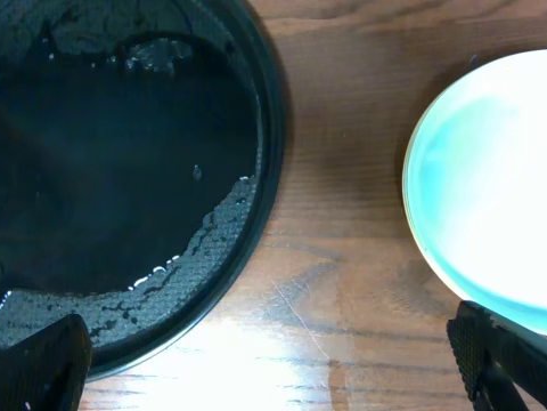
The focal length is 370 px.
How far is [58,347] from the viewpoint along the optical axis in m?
0.081

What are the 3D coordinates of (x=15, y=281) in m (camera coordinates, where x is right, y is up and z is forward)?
(-0.200, -0.059, 0.277)

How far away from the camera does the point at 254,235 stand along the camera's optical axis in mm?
268

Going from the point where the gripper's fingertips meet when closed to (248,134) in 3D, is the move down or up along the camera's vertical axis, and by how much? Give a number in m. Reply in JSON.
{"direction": "up", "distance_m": 0.089}

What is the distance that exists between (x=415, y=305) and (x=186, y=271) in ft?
0.541

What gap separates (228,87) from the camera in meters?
0.290

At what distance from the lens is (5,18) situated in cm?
30.8

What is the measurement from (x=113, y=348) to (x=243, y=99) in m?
0.210

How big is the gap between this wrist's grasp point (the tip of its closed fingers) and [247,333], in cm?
18.0

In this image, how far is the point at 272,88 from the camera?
282 mm

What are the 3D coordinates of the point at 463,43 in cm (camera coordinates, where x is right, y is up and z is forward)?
(14.4, 12.3, 28.4)

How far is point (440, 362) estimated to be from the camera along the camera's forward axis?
10.04 inches

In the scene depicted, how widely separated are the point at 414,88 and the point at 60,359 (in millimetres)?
281

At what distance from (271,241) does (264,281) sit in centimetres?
2.9

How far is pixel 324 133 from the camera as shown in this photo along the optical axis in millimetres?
282

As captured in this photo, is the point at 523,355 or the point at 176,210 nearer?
the point at 523,355

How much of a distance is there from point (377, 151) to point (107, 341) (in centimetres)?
24.4

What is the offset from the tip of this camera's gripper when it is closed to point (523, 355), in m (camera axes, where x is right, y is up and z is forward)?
(0.051, 0.006, -0.023)

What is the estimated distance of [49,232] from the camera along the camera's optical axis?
0.281 metres

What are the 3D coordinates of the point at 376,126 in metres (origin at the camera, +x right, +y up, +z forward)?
(0.077, 0.059, 0.280)

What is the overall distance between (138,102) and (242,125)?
8.7 cm

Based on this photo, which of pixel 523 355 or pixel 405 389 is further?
pixel 405 389

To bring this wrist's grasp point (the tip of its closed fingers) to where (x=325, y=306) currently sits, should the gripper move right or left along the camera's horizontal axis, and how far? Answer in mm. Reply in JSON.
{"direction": "right", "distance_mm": 40}

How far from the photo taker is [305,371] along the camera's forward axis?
259 mm

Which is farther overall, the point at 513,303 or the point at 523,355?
the point at 513,303
